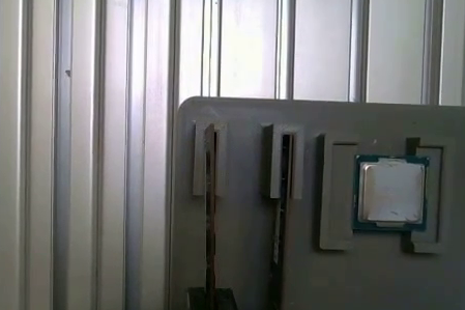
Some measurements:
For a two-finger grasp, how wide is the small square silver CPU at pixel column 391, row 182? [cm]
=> 3.3 cm
